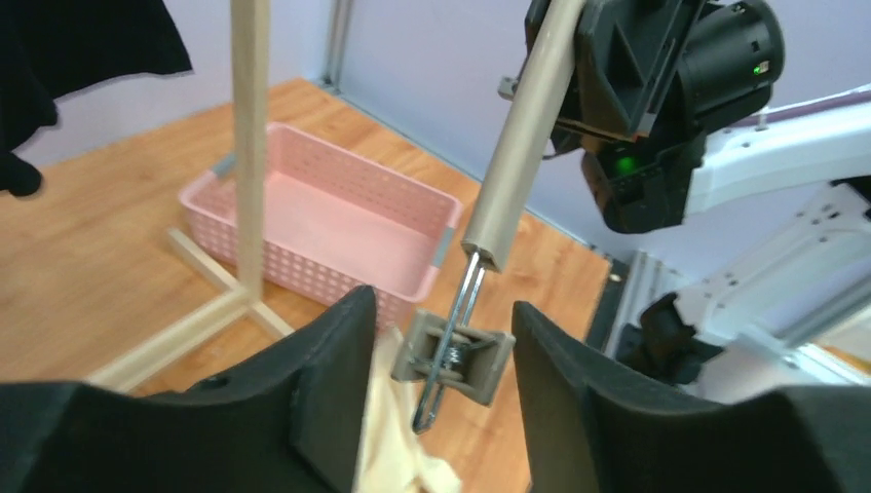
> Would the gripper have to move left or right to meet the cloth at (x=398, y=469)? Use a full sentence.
Measured against the claw, the cloth at (x=398, y=469) lies left.
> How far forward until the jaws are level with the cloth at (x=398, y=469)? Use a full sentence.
The forward offset of the cloth at (x=398, y=469) from the gripper's fingertips along the tool axis is 31 mm.
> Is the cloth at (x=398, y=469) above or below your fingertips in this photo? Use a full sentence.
The cloth at (x=398, y=469) appears below the fingertips in the photo.
